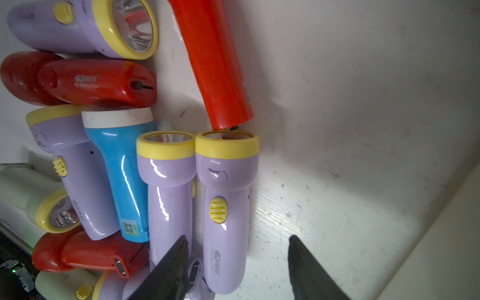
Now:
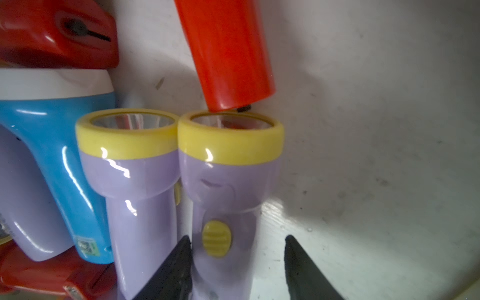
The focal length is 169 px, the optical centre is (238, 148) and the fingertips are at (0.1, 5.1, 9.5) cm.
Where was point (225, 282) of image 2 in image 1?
[225, 242]
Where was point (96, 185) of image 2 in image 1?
[144, 176]
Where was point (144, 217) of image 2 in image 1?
[172, 200]
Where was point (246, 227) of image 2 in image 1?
[237, 201]
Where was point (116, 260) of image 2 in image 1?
[150, 235]
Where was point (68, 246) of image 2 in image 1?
[115, 230]
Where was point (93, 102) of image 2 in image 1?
[142, 128]
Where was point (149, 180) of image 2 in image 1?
[177, 174]
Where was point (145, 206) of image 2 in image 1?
[174, 192]
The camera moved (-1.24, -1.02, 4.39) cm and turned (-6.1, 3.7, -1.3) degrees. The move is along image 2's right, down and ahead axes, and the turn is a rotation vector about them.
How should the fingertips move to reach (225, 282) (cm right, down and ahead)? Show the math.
In image 1: (225, 242)
Lens distortion: small
Without the rotation = (225, 242) rotated by (6.1, -3.7, 1.3) degrees = (213, 220)
Disparity in y = 220 − 282 = -62 px
Pixels from centre = 220 − 148 = 72 px
Depth = (focal length × move down − pixels from centre × move ahead) ÷ disparity = (169 × (-1.02) − 72 × 4.39) ÷ (-62) = (-172.38 − 316.08) ÷ (-62) = -488.46 ÷ (-62) = 7.9 cm
Right of the camera ≈ -0.6 cm
Down from the camera ≈ 5.9 cm
From the fingertips = (right, down, depth) − fingertips = (-0.6, 5.9, 7.9) − (0.1, 5.1, 9.5) = (-0.7, 0.8, -1.6) cm
If I closed now, would that point be between the fingertips? yes
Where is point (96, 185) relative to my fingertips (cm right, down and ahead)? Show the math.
In image 1: (144, 176)
Lens distortion: small
Without the rotation = (144, 176) rotated by (6.1, -3.7, 1.3) degrees = (130, 156)
Disparity in x = 130 − 96 = 34 px
Pixels from centre = 130 − 238 = -108 px
Depth = (focal length × move right − pixels from centre × move ahead) ÷ disparity = (169 × (-1.24) − (-108) × 4.39) ÷ 34 = (-209.56 − (-474.12)) ÷ 34 = 264.56 ÷ 34 = 7.8 cm
Right of the camera = (x − centre x) × depth ÷ focal length = (96 − 238) × 7.8 ÷ 169 = -6.6 cm
Down from the camera = (y − centre y) × depth ÷ focal length = (185 − 148) × 7.8 ÷ 169 = 1.7 cm
From the fingertips = (right, down, depth) − fingertips = (-6.6, 1.7, 7.8) − (0.1, 5.1, 9.5) = (-6.7, -3.4, -1.7) cm
If I closed now, would that point be between the fingertips? no
